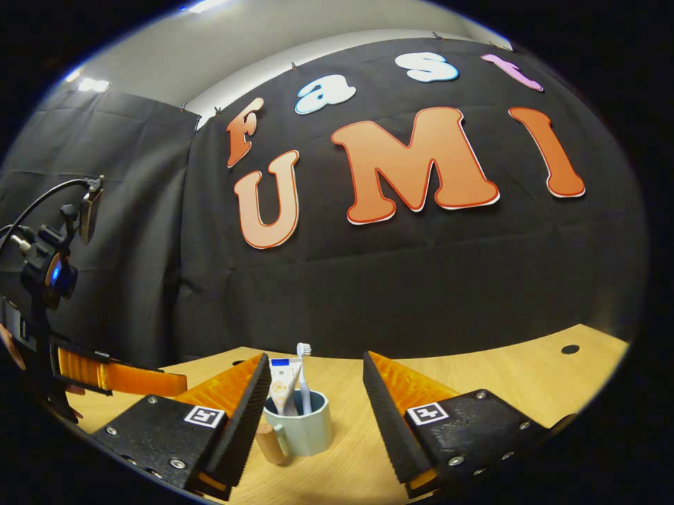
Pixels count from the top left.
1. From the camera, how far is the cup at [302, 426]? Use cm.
Maybe 18.2 cm.
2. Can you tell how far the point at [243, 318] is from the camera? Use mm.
About 729 mm from the camera.
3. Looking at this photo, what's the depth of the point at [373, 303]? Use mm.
Looks like 547 mm.
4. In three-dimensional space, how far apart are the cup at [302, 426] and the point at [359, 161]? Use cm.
About 61.9 cm.
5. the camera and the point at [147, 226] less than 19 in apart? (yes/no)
No
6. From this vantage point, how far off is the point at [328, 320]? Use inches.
Approximately 23.8 in.
